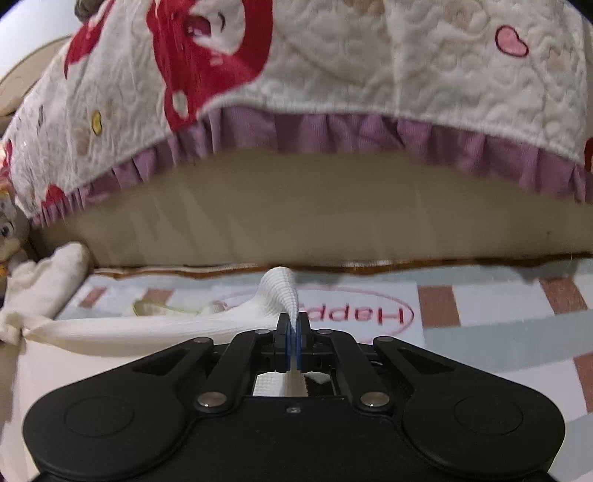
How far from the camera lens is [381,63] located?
0.703 feet

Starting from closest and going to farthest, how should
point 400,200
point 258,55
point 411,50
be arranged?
point 411,50, point 258,55, point 400,200

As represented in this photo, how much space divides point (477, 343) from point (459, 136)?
0.691ft

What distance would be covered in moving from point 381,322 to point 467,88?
26.6cm

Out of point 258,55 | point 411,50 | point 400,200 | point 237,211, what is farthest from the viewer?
point 237,211

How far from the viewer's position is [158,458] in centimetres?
3.5

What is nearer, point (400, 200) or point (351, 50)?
point (351, 50)

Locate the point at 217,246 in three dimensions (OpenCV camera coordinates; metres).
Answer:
(-0.123, -0.016, 0.431)

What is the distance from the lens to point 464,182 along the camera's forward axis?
269mm

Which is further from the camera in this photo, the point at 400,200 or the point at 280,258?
the point at 280,258

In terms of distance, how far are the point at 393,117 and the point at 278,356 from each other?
25.6cm

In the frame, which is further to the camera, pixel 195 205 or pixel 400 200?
pixel 195 205

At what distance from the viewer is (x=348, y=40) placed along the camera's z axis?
0.208 m

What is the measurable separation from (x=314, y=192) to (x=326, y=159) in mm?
47

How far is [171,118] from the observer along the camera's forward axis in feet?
0.985

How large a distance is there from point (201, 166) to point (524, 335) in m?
0.454

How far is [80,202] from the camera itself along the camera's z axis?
16.88 inches

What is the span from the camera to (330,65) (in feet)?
0.753

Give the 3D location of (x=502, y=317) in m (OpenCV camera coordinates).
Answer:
(0.236, 0.069, 0.240)

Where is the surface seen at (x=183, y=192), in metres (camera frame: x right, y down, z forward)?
(-0.168, -0.097, 0.387)

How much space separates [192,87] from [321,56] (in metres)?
0.147

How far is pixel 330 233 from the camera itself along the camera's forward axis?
362mm

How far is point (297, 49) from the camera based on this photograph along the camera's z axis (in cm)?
22.7
